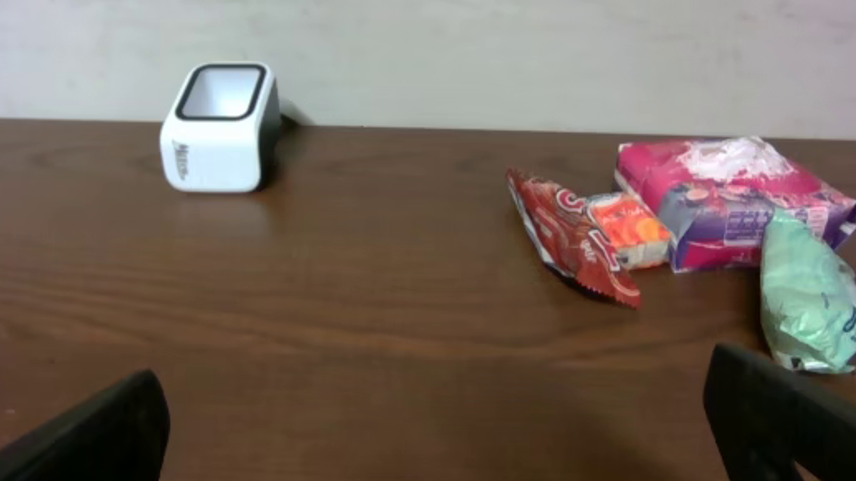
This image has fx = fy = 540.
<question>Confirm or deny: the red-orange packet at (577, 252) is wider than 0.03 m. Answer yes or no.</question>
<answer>Yes</answer>
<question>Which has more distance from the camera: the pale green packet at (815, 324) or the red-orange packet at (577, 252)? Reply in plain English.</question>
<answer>Comparing the red-orange packet at (577, 252) with the pale green packet at (815, 324), the object at greater depth is the red-orange packet.</answer>
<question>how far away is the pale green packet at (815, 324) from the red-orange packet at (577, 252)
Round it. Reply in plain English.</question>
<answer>The distance of the red-orange packet at (577, 252) from the pale green packet at (815, 324) is about 0.14 m.</answer>
